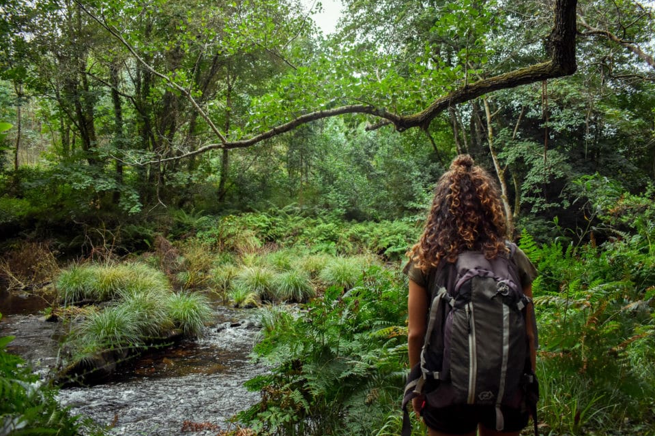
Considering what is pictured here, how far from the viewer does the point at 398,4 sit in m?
13.0

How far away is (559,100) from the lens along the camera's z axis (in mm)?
10993

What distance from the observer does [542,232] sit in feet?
36.8

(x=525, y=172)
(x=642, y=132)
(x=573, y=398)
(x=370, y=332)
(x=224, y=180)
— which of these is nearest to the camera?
(x=573, y=398)

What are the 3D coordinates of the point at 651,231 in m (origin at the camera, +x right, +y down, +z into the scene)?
(3.92, 0.16, 4.67)

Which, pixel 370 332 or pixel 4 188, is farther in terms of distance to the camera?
pixel 4 188

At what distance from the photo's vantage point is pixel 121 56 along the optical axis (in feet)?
36.5

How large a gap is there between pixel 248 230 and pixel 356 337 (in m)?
10.2

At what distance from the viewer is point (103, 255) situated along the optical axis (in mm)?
9849

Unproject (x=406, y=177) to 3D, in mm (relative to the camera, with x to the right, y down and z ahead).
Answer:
(3019, -1554, 14676)

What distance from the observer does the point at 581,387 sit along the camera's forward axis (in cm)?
261

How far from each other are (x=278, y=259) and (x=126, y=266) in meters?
3.67

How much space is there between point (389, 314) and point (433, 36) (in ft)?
38.6

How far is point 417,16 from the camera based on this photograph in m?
12.2

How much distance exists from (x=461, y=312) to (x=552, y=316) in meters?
2.07

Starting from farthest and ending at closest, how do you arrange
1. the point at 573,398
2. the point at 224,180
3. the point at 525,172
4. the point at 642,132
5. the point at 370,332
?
1. the point at 224,180
2. the point at 525,172
3. the point at 642,132
4. the point at 370,332
5. the point at 573,398

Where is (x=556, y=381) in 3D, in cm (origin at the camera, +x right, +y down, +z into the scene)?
(164, 118, 276)

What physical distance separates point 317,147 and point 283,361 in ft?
46.1

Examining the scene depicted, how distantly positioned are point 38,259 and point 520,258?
10.7m

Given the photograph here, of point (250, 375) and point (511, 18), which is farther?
point (511, 18)

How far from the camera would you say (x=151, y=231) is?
12.2 m

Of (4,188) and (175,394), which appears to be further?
(4,188)

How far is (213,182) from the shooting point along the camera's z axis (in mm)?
16278
